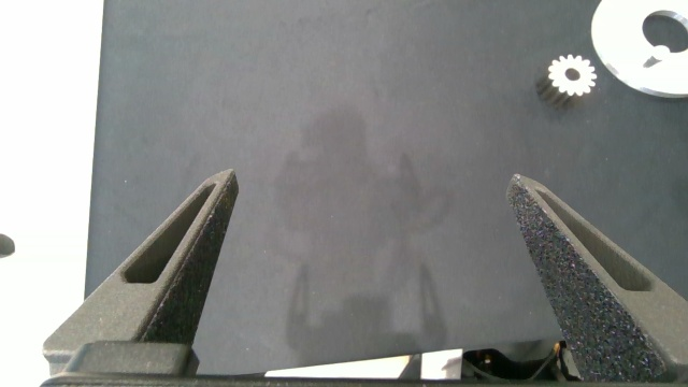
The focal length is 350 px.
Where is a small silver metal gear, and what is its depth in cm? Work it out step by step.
Pixel: (567, 82)
Endpoints: (549, 68), (585, 93)
Size in pixels = √((585 − 549)² + (93 − 68)²) = 44 px
Physical size ≈ 4.0 cm
Depth = focal length × physical size / size in pixels = 350 × 4.0 / 44 = 31.8 cm
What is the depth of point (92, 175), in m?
0.349
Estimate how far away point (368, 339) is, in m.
0.304
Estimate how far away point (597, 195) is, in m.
0.324
